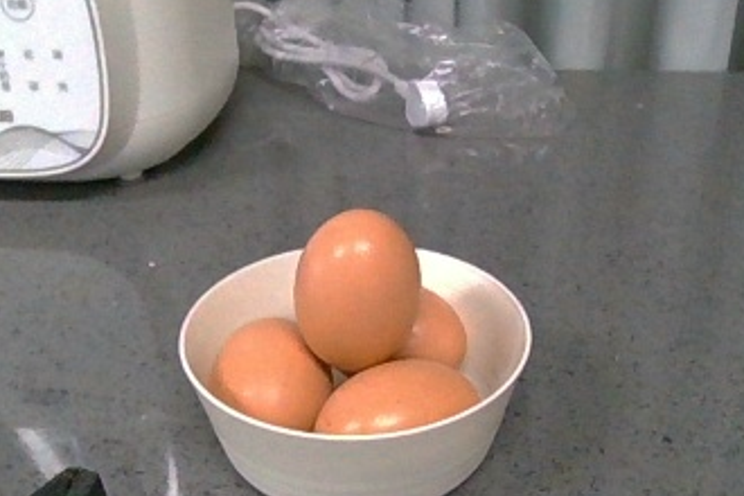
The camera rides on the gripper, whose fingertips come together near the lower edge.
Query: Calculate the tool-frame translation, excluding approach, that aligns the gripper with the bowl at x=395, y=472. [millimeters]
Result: 4 millimeters left, then 117 millimeters down
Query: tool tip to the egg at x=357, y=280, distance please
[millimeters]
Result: 188 millimeters
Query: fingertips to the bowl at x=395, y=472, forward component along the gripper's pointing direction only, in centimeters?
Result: 13.6 centimeters
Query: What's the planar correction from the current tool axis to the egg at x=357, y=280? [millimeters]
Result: 16 millimeters left, then 70 millimeters down
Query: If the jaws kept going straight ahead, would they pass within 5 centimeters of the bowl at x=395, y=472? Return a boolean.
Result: false
